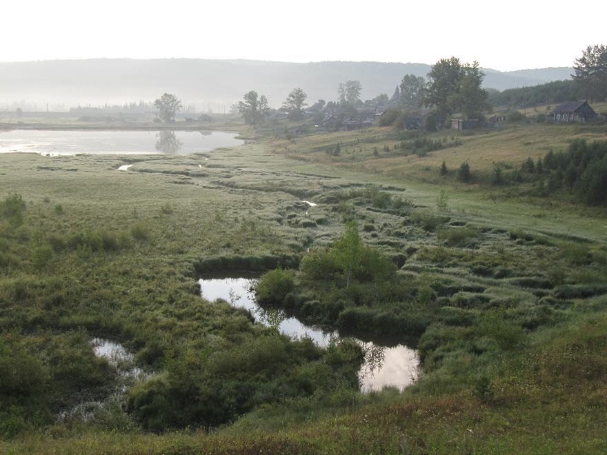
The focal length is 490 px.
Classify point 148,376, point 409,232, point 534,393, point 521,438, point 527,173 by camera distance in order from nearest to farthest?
point 521,438 < point 534,393 < point 148,376 < point 409,232 < point 527,173

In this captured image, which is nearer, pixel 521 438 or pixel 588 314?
pixel 521 438

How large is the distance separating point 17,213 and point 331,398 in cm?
2843

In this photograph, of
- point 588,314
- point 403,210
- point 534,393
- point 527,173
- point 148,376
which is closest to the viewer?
point 534,393

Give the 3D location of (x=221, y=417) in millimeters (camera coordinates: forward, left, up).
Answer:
(14656, 2474, -5703)

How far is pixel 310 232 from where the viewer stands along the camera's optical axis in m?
35.5

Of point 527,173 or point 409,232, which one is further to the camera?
point 527,173

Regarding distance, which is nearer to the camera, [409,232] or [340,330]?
[340,330]

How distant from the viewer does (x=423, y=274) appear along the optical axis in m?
25.1

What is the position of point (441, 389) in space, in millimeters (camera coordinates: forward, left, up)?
(15312, -4315, -5094)

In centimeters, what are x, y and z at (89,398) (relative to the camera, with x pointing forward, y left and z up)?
(1545, 677, -540)

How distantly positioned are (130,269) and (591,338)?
21.2 metres

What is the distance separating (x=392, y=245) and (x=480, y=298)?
31.8 ft

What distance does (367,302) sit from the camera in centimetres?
2297

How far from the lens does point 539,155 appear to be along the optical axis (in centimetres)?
5509

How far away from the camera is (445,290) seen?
24.0 metres

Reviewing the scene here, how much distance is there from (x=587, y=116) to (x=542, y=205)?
4752 centimetres

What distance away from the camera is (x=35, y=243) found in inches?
1120

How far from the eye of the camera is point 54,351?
1744 cm

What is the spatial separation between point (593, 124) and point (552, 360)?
68.2m

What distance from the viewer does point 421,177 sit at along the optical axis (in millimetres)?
56906

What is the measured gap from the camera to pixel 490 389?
13.9 m

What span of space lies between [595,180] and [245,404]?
35896mm
